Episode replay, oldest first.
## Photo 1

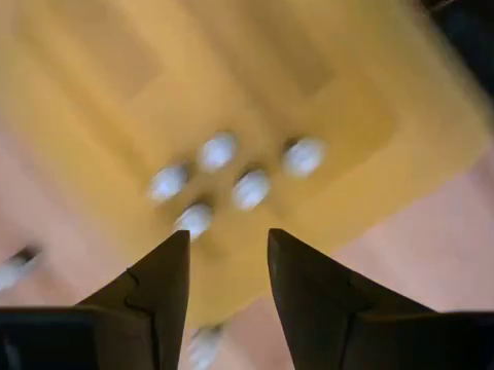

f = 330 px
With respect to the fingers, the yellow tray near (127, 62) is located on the left.
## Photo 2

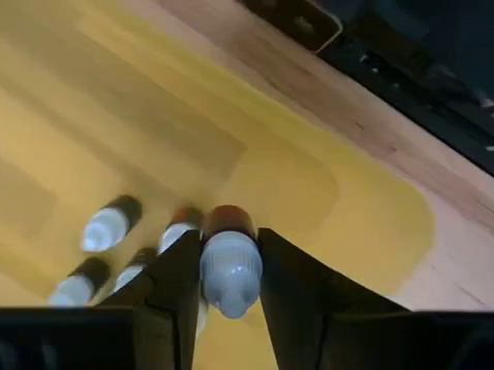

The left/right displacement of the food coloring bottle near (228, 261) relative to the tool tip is 0.3 cm left.
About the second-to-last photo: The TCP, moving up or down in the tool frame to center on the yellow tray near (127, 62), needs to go 5.9 cm up.
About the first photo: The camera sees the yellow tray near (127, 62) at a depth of 22.8 cm.
